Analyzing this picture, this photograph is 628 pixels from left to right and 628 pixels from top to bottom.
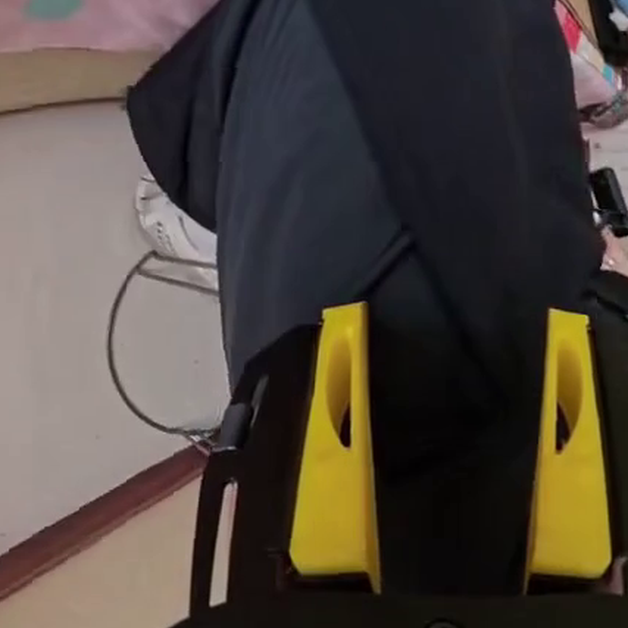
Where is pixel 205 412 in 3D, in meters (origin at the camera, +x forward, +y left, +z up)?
(1.105, 0.297, -0.252)

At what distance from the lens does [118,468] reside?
0.946 m

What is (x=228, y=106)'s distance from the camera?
32.7 centimetres

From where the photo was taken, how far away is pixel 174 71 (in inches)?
18.07

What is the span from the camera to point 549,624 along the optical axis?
0.132ft

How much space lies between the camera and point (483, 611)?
0.045 meters

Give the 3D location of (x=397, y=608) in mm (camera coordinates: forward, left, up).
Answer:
(50, -9, -41)

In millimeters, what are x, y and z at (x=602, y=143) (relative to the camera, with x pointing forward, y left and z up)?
(2284, -1928, 1252)

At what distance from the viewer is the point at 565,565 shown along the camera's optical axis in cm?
5.2

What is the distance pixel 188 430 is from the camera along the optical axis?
107.6 cm

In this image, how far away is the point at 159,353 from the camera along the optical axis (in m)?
1.010

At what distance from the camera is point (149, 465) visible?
39.60 inches
